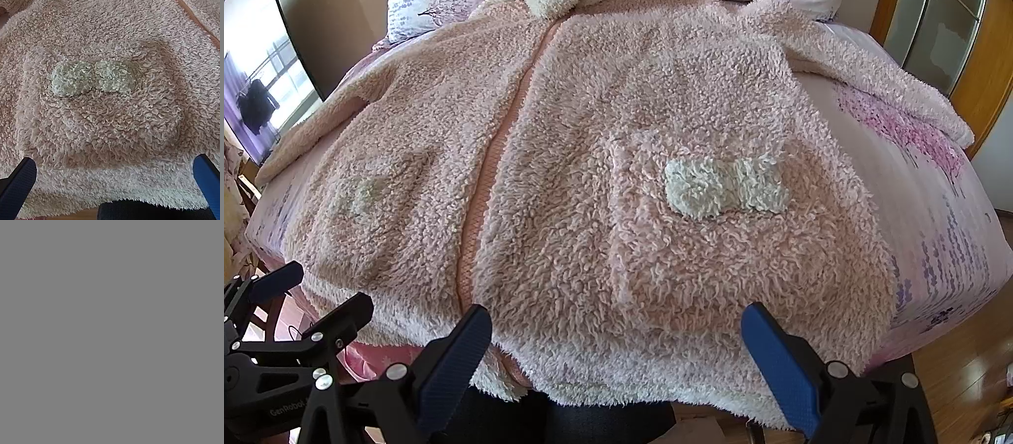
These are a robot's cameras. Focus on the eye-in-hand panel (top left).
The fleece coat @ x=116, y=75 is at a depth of 0.10m.
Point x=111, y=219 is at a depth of 0.25m.
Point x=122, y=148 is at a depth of 0.09m.
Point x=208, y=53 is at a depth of 0.10m.
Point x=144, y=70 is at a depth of 0.10m.
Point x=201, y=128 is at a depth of 0.08m.
